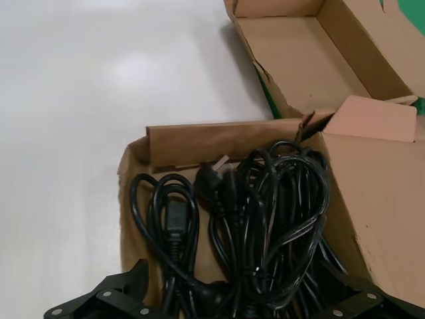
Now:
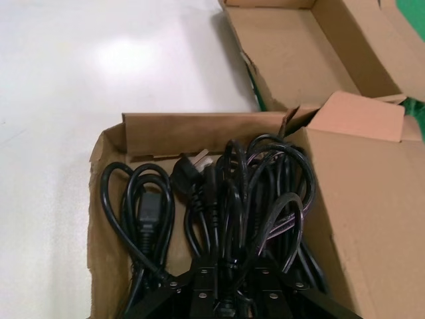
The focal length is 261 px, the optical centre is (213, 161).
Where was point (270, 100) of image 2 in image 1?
[285, 106]
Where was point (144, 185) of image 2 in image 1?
[168, 195]
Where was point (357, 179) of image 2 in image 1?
[374, 181]
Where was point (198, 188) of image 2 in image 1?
[220, 195]
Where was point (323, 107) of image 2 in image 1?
[337, 111]
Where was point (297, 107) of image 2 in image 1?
[313, 113]
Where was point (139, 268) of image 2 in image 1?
[169, 276]
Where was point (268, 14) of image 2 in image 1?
[275, 23]
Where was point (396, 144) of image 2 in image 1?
[409, 144]
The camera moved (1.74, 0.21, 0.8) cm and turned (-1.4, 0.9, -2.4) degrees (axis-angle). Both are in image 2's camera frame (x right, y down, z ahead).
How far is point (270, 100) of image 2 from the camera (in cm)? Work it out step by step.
In image 1: (285, 106)
Lens distortion: small
Without the rotation = (285, 106) rotated by (1.4, -0.9, 2.4) degrees = (283, 103)
Shift in x = 283 - 270 = 13 px
Pixels from centre = 283 - 213 = 70 px
Depth = (focal length * move right - pixels from centre * move ahead) / shift = (261 * 1.74 - 70 * 0.8) / 13 = (454.14 - 56) / 13 = 398.14 / 13 = 30.6 cm
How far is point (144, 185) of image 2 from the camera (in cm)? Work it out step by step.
In image 1: (168, 195)
Lens distortion: small
Without the rotation = (168, 195) rotated by (1.4, -0.9, 2.4) degrees = (163, 187)
Shift in x = 163 - 144 = 19 px
Pixels from centre = 163 - 213 = -50 px
Depth = (focal length * move right - pixels from centre * move ahead) / shift = (261 * 1.74 - (-50) * 0.8) / 19 = (454.14 - (-40)) / 19 = 494.14 / 19 = 26.0 cm
